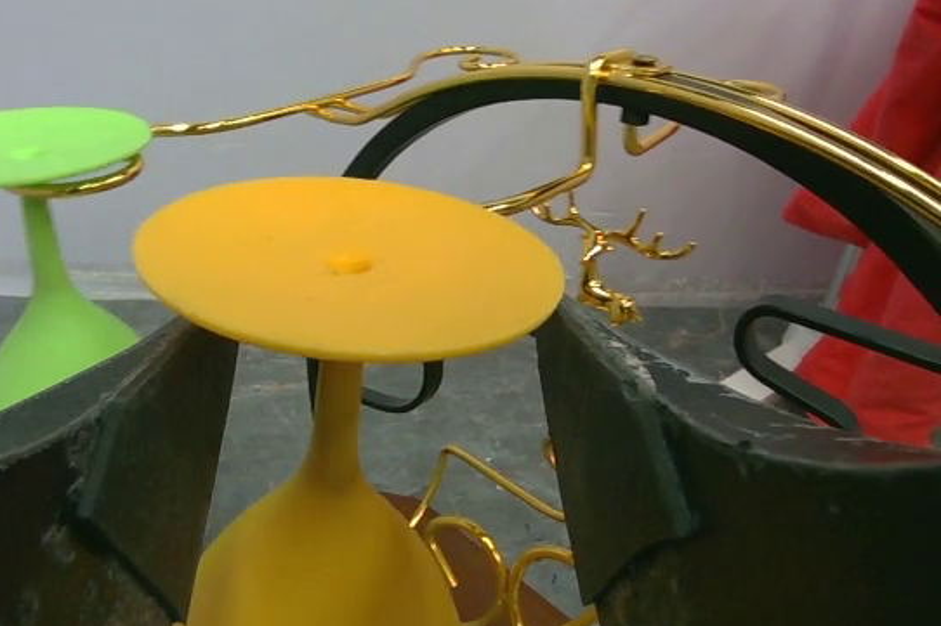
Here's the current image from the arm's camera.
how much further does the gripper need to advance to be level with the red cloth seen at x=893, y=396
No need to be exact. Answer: 10 centimetres
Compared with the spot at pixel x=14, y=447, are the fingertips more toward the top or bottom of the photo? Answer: top
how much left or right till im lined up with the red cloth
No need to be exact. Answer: 32 centimetres to the right
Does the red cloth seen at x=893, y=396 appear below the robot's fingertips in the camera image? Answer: yes
